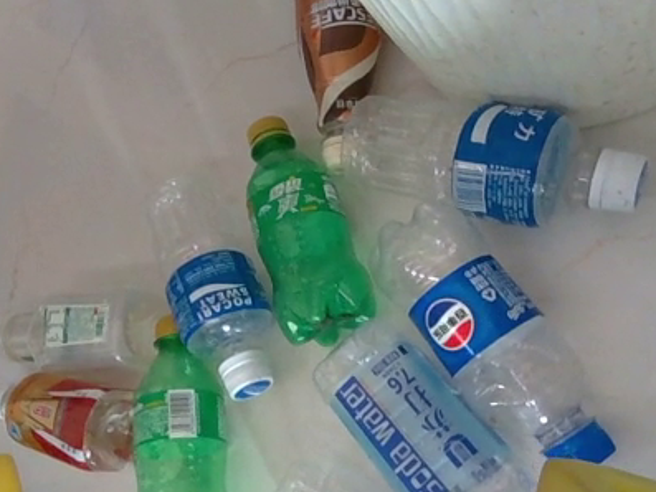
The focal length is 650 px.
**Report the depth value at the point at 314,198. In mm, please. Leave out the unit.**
404

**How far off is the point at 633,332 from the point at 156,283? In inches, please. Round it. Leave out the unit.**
13

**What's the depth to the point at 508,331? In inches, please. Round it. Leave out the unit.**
13

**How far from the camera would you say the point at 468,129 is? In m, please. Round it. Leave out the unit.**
0.36

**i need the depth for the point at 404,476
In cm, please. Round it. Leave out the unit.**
32

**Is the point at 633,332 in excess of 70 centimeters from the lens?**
Nope.

